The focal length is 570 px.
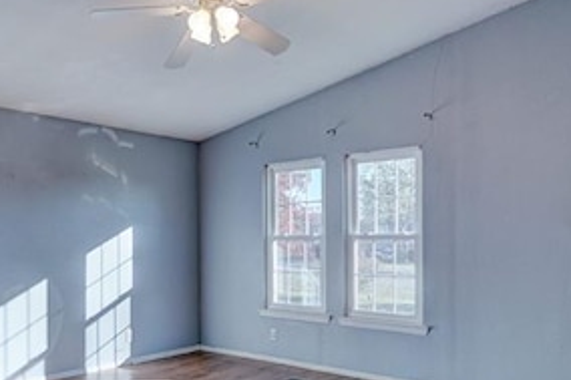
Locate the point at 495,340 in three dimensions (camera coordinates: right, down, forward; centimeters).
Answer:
(162, 118, 439)

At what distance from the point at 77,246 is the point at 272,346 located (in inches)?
87.4

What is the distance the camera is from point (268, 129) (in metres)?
6.03

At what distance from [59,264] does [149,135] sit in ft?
5.64

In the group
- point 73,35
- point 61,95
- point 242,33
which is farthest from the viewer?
point 61,95

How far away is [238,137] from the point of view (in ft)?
20.7

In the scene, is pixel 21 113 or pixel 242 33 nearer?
pixel 242 33

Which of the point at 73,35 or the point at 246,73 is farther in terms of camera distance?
the point at 246,73

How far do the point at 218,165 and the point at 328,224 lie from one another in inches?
64.7

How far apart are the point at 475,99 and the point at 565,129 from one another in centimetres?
72

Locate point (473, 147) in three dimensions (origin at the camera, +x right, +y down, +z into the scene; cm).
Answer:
(147, -31, 463)

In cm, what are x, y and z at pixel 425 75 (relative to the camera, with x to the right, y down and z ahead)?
(115, -93, 494)

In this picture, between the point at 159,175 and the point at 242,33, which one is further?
the point at 159,175

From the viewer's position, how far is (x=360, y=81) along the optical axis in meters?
5.34

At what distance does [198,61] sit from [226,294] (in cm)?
277

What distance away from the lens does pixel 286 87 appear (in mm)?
5423

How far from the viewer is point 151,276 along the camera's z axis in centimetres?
603

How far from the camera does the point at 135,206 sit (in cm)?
594

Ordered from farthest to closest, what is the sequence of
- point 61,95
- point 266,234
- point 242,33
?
point 266,234 → point 61,95 → point 242,33

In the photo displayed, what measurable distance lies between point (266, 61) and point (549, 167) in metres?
2.31

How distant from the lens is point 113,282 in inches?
223

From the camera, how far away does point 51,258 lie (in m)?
5.16

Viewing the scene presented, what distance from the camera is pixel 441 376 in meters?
4.62
